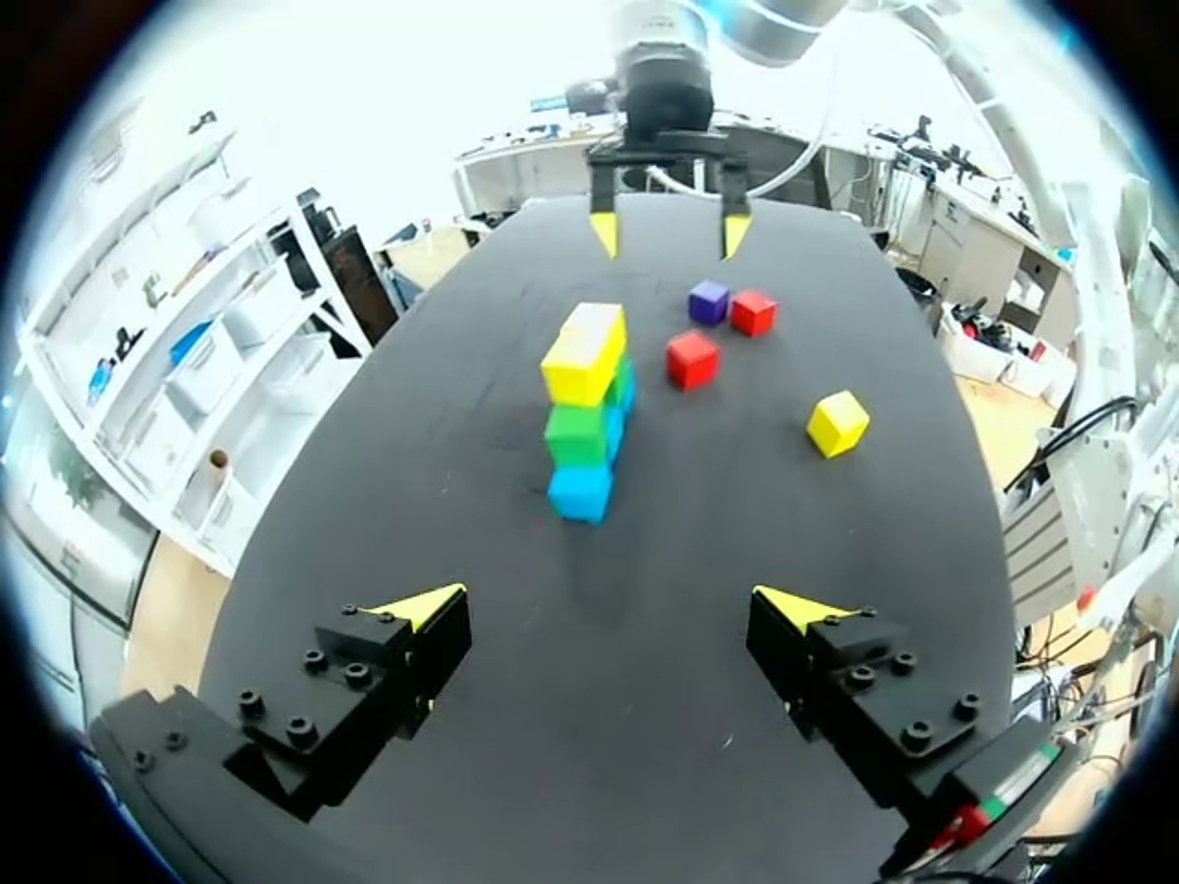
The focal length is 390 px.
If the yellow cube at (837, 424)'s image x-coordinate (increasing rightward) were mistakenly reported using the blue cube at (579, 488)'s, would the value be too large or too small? too small
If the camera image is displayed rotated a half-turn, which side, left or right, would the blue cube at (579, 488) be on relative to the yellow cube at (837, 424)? right
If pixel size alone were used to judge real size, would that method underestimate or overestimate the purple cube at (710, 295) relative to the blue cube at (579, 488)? underestimate
